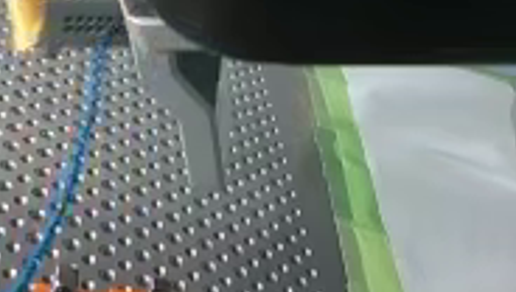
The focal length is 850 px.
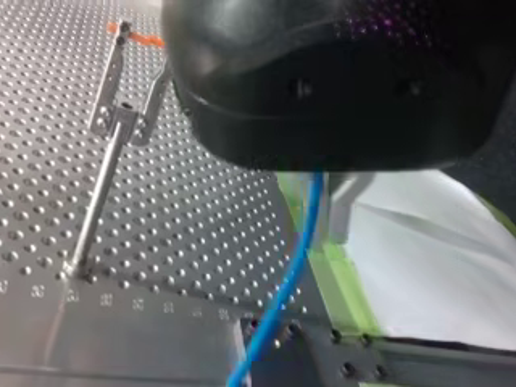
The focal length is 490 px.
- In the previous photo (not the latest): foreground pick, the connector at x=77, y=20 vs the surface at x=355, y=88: the connector at x=77, y=20
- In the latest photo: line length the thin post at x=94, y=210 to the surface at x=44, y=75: 11 in
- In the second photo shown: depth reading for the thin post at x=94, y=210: 12 in
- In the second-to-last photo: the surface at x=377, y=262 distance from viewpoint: 23 in
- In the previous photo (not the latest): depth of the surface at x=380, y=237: 24 in
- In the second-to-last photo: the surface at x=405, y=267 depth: 23 in
